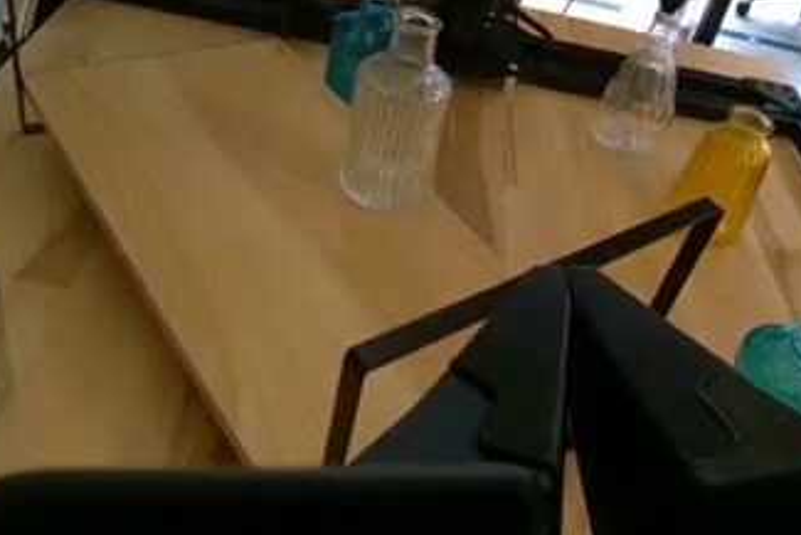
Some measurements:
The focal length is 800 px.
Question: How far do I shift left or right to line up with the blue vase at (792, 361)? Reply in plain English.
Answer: In the left-right direction, the blue vase at (792, 361) is displaced from the claw by 151 mm to the right.

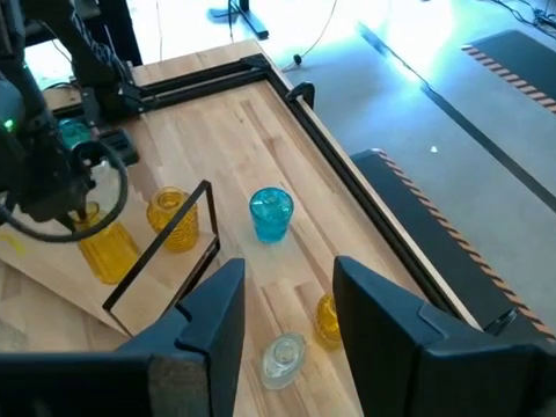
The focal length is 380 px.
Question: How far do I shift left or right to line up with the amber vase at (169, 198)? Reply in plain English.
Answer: In the left-right direction, the amber vase at (169, 198) is displaced from the claw by 132 mm to the left.

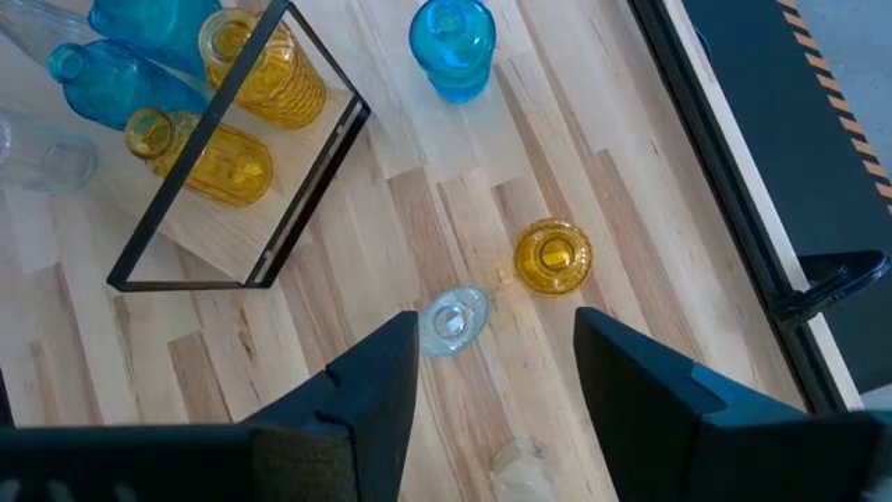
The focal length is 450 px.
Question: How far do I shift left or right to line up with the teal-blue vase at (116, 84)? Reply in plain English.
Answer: In the left-right direction, the teal-blue vase at (116, 84) is displaced from the claw by 262 mm to the left.

